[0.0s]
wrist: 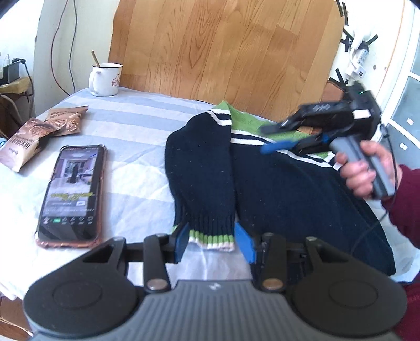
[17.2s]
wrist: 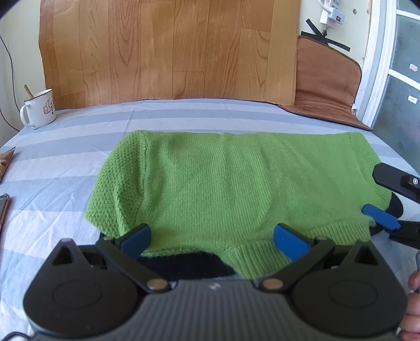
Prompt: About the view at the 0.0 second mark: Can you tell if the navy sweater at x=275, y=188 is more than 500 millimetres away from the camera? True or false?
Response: false

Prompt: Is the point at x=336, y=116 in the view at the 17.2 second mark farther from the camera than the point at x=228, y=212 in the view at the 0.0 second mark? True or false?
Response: true

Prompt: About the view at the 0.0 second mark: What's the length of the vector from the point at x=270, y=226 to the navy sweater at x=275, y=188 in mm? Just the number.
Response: 78

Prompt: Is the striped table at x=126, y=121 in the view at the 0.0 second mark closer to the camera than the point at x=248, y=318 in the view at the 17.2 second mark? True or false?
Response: false

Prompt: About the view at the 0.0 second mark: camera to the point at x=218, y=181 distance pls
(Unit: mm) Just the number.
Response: 268

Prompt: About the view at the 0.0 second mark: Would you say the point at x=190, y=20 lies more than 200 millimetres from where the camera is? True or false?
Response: true

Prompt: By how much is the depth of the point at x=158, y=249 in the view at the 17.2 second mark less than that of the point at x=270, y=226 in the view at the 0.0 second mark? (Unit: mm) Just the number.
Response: 96

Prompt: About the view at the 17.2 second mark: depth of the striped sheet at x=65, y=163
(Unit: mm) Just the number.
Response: 235

